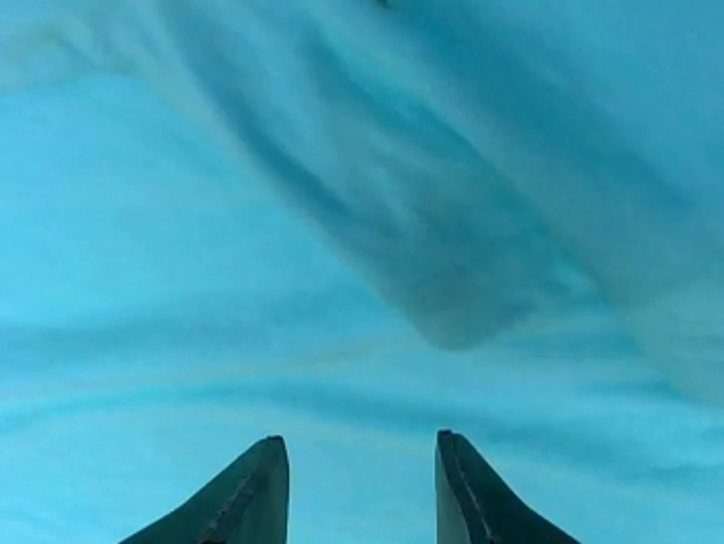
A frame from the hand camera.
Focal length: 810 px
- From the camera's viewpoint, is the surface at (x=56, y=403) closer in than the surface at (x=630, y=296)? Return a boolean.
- false
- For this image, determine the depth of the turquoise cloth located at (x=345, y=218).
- 0.182 m or so.
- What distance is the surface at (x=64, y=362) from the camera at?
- About 0.244 m from the camera.
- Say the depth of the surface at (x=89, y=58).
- Estimated at 0.185 m.
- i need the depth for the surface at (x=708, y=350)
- The surface at (x=708, y=350) sits about 0.172 m away.
